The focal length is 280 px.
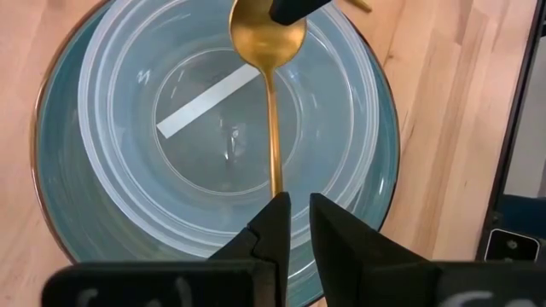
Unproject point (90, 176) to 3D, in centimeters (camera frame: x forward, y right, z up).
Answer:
(18.0, -12.1, -1.3)

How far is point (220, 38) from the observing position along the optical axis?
20.9 cm

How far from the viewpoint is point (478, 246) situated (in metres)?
0.313

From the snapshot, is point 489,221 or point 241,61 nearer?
point 241,61

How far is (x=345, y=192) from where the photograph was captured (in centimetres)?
17.3

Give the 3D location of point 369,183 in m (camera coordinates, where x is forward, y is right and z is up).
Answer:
(0.243, 0.083, -0.024)

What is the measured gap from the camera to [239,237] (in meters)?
0.068

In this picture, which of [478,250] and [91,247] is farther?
[478,250]

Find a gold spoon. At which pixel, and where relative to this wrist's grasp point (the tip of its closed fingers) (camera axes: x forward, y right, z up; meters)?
(271, 51), offset (0.028, -0.012, 0.071)

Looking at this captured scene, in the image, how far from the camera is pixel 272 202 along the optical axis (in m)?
0.094

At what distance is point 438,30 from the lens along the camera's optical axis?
28.5 cm

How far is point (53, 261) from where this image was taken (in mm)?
186

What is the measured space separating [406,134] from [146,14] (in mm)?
245

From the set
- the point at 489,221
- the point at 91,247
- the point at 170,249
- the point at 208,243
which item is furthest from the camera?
the point at 489,221

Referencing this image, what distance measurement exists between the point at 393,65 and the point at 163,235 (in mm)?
251

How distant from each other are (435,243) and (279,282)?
11.52 inches

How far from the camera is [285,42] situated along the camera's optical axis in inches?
5.41

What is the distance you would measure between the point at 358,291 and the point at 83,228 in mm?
184
